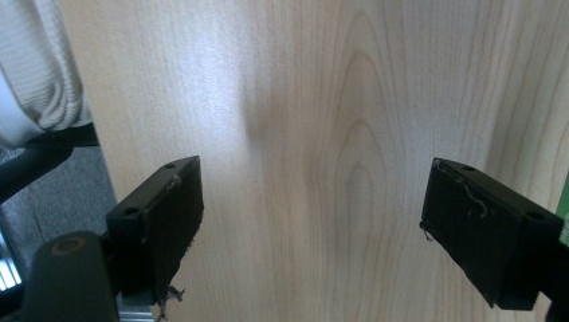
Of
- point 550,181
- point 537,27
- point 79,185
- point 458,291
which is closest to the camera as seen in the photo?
point 537,27

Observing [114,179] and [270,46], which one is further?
[114,179]

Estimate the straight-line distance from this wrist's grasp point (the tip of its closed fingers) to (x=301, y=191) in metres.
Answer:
0.035

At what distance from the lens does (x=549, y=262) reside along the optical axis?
0.204 ft

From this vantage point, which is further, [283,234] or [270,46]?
[283,234]

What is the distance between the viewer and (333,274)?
0.536ft

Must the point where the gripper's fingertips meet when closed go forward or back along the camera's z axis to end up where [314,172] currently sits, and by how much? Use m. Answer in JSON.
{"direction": "forward", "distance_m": 0.030}

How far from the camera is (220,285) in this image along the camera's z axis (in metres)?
0.170

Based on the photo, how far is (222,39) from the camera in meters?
0.124

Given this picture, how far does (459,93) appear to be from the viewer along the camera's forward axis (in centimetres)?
12.6

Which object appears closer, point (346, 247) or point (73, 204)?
point (346, 247)

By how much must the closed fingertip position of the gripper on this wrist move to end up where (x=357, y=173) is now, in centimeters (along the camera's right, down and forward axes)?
(2.7, 0.0, 2.9)

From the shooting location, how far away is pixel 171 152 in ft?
0.469

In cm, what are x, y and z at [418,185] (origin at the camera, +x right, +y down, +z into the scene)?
(6.6, 1.2, 14.2)

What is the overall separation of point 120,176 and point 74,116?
3.81 inches

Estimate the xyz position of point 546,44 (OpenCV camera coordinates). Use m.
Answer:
(0.107, -0.047, 0.118)

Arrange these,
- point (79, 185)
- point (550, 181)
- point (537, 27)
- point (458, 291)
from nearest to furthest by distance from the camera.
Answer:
point (537, 27)
point (550, 181)
point (458, 291)
point (79, 185)

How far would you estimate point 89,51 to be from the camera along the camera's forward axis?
0.422 feet

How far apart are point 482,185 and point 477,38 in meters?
0.077

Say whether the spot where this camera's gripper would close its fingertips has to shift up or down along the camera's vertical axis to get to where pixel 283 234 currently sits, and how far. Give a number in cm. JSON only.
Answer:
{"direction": "down", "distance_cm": 3.3}

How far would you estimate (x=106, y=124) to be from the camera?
139mm

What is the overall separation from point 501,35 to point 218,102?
122 millimetres

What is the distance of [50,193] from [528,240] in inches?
42.86

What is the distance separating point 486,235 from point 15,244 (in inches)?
49.98

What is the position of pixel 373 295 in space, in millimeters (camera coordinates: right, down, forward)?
(52, 78, 168)

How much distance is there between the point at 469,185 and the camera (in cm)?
7.6

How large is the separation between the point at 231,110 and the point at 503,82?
0.391 feet
